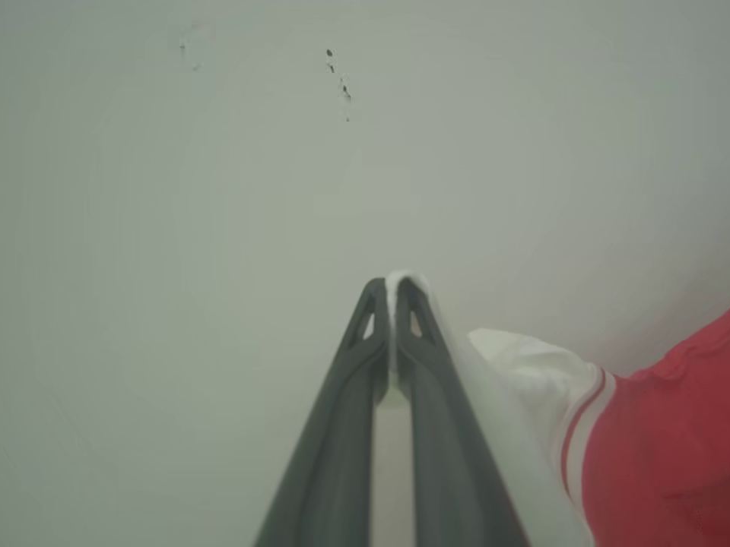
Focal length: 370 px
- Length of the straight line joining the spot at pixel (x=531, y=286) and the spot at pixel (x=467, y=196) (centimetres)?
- Approximately 9.0 cm.
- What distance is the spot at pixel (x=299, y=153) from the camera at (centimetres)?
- Approximately 29.5 cm.
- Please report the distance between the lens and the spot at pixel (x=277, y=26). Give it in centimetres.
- Approximately 33.0 cm.
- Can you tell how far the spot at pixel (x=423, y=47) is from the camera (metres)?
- Approximately 0.331 m.
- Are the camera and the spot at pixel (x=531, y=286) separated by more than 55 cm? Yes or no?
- No.
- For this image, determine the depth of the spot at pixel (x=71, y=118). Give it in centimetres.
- Approximately 33.4 cm.
